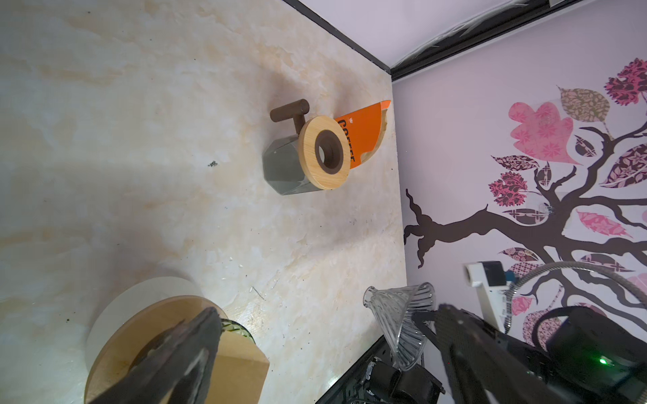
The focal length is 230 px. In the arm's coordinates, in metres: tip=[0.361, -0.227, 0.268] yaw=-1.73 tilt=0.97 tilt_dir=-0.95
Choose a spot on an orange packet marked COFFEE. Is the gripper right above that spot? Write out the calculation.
Orange packet marked COFFEE: pixel (362, 124)
Going straight down, the gripper lands at: (168, 264)
Error right in the picture: about 0.298 m
Error up in the picture: about 0.237 m
Picture right, in the arm's axes = (cos(yaw), sin(yaw)) = (cos(-1.73), sin(-1.73)) = (-0.159, -0.987)
Picture up, in the arm's axes = (-sin(yaw), cos(yaw)) = (0.987, -0.159)
Move = error right * picture right + error up * picture up = 0.298 * (-0.159, -0.987) + 0.237 * (0.987, -0.159) = (0.187, -0.332) m
Target = tip + move = (0.361, -0.227) + (0.187, -0.332) = (0.548, -0.559) m
Length of the move = sqrt(0.187^2 + (-0.332)^2) = 0.381 m
Lined up (within 0.02 m)? 0.381 >= 0.02, so no
